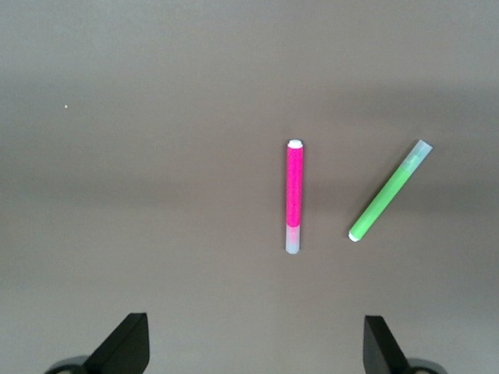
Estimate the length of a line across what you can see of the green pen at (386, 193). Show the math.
True size ≈ 13.3 cm
Opposite edges: (351, 240), (426, 142)
Apparent size = √((426 - 351)² + (240 - 142)²) = 123 px
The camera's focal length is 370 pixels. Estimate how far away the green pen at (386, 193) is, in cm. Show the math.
Depth = focal length × true size / apparent size = 370 × 13.3 / 123 = 40.0 cm
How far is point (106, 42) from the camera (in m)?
0.343
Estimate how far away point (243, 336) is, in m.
0.491
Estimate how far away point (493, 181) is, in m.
0.393
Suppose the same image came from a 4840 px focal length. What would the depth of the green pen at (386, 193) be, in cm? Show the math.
Depth = focal length × true size / apparent size = 4840 × 13.3 / 123 = 523.3 cm
